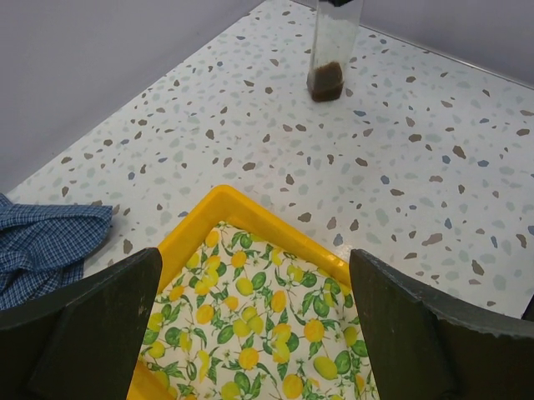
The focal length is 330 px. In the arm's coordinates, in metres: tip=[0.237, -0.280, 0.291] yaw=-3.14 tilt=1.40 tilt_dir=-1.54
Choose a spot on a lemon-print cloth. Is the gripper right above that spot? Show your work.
Lemon-print cloth: at (253, 322)
Where the gripper would land: (291, 338)
Gap right in the picture ≈ -0.044 m
Gap up in the picture ≈ 0.020 m
Picture right, in the arm's axes = (cos(yaw), sin(yaw)) = (cos(-3.14), sin(-3.14)) = (-1.000, -0.002)
Picture up, in the arm's axes = (-sin(yaw), cos(yaw)) = (0.002, -1.000)
Move = gap right * picture right + gap up * picture up = -0.044 * (-1.000, -0.002) + 0.020 * (0.002, -1.000) = (0.044, -0.020) m
Goal = tip + move = (0.237, -0.280) + (0.044, -0.020) = (0.281, -0.300) m
Length of the move = sqrt(0.044^2 + (-0.020)^2) = 0.048 m
Lined up (within 0.02 m)? 0.048 >= 0.02, so no
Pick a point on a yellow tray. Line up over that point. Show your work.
Yellow tray: at (223, 204)
Where the gripper would land: (291, 338)
Gap right in the picture ≈ -0.087 m
Gap up in the picture ≈ 0.171 m
Picture right, in the arm's axes = (cos(yaw), sin(yaw)) = (cos(-3.14), sin(-3.14)) = (-1.000, -0.002)
Picture up, in the arm's axes = (-sin(yaw), cos(yaw)) = (0.002, -1.000)
Move = gap right * picture right + gap up * picture up = -0.087 * (-1.000, -0.002) + 0.171 * (0.002, -1.000) = (0.087, -0.171) m
Goal = tip + move = (0.237, -0.280) + (0.087, -0.171) = (0.324, -0.451) m
Length of the move = sqrt(0.087^2 + (-0.171)^2) = 0.192 m
Lined up before the move (within 0.02 m)? 0.192 >= 0.02, so no
